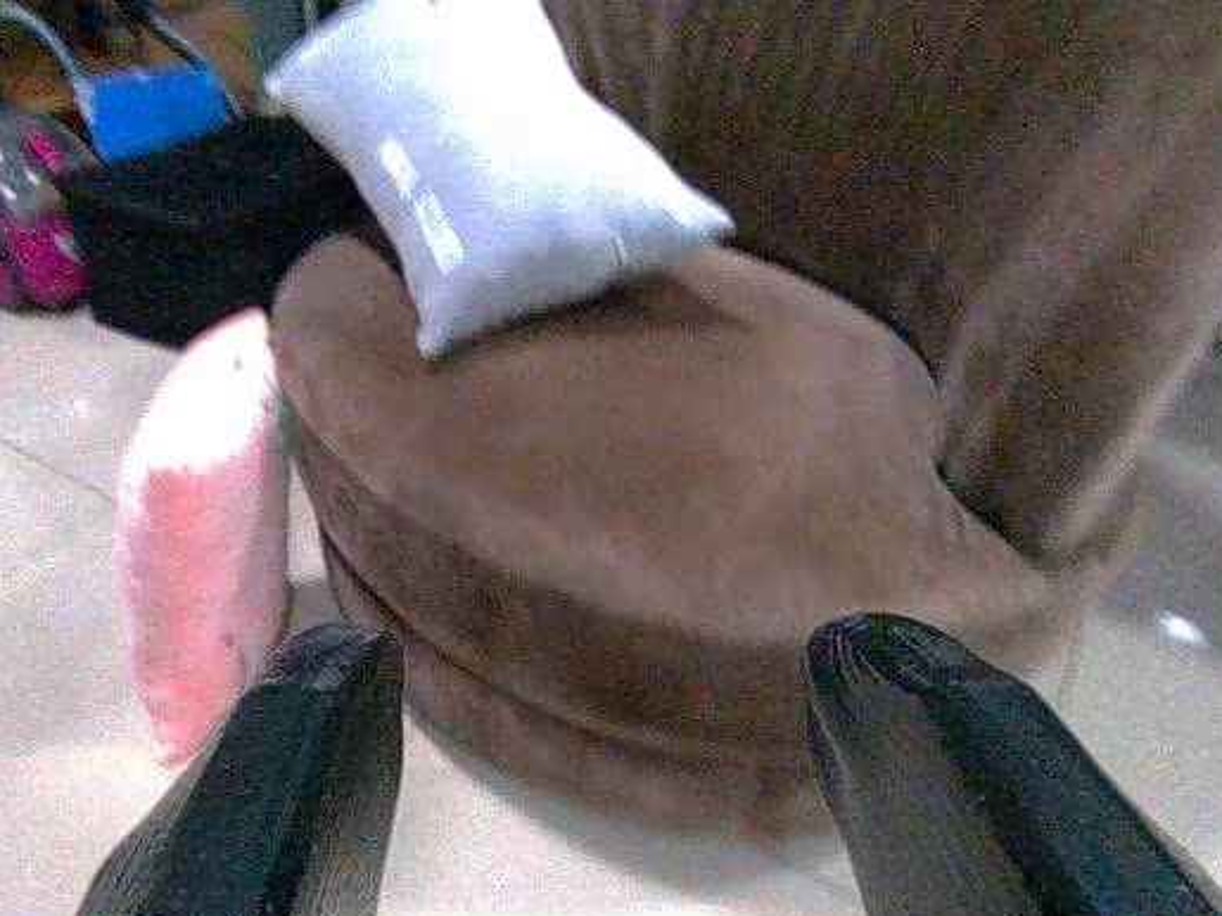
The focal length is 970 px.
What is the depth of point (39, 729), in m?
0.98
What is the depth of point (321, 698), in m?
0.08
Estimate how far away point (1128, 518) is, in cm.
76.7
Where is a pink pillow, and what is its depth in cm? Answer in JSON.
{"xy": [200, 535], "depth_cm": 79.0}
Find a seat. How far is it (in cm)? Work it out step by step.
Pixel: (890, 402)
Endpoints: (290, 417), (1156, 417)
Size in the image = 1156 − 290 = 866 px
Actual size ≈ 64.0 cm
Distance = focal length × actual size / size in the image = 970 × 64.0 / 866 = 71.7 cm
